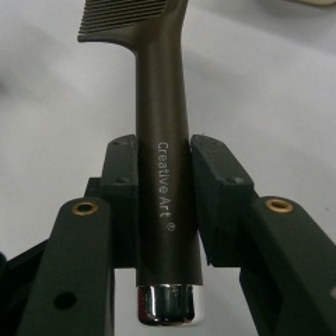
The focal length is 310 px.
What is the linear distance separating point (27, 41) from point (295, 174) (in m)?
0.30

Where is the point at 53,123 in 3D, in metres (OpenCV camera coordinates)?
(-0.094, -0.036, 0.242)

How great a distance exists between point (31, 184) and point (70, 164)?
3.5 centimetres

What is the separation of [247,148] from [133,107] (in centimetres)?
8.9

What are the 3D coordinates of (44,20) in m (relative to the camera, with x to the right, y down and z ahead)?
(-0.136, -0.162, 0.321)

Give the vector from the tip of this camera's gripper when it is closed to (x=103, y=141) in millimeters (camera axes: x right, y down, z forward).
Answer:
(-46, -25, 104)

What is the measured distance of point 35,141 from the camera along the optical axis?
0.24 m

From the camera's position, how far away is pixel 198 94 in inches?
8.31

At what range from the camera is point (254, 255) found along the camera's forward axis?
0.07 metres

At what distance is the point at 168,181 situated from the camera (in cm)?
8.6

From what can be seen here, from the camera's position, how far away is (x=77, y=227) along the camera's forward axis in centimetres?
6.1

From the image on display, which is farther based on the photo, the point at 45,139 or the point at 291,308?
the point at 45,139

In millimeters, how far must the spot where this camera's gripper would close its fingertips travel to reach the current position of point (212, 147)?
30

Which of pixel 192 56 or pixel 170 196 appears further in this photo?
pixel 192 56

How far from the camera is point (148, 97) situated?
9.7 cm

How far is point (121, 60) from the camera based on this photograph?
0.25 m

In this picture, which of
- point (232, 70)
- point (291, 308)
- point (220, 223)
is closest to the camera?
point (291, 308)

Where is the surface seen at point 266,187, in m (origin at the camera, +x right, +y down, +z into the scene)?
(0.053, 0.010, 0.169)

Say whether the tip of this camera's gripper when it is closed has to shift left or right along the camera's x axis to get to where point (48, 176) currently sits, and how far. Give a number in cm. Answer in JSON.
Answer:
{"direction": "left", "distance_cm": 8.8}

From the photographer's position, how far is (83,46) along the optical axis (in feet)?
0.91

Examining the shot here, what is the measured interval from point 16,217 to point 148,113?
164 mm

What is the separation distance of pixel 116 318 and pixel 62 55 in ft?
0.77

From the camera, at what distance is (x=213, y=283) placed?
6.05 inches

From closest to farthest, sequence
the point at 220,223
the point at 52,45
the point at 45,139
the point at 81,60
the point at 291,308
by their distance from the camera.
the point at 291,308 → the point at 220,223 → the point at 45,139 → the point at 81,60 → the point at 52,45

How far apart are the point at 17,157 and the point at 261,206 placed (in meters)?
0.22

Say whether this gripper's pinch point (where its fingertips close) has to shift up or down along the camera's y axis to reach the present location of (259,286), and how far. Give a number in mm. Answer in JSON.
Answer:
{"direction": "down", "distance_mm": 19}

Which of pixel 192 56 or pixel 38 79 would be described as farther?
pixel 38 79
